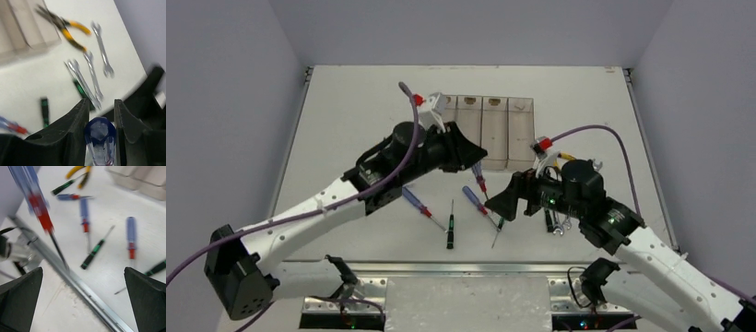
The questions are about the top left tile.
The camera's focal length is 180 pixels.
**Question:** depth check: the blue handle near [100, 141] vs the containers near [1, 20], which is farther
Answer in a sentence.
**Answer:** Given the blue handle near [100, 141] and the containers near [1, 20], the farther one from the lens is the containers.

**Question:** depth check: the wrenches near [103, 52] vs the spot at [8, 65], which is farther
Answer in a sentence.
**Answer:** Given the wrenches near [103, 52] and the spot at [8, 65], the farther one from the lens is the wrenches near [103, 52].

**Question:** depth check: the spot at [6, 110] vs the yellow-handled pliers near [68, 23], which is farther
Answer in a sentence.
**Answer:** Given the spot at [6, 110] and the yellow-handled pliers near [68, 23], the farther one from the lens is the yellow-handled pliers near [68, 23].

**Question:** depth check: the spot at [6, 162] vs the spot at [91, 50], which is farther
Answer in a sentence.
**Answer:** Given the spot at [6, 162] and the spot at [91, 50], the farther one from the lens is the spot at [91, 50].

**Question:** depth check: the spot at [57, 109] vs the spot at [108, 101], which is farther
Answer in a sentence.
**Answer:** Given the spot at [57, 109] and the spot at [108, 101], the farther one from the lens is the spot at [108, 101].

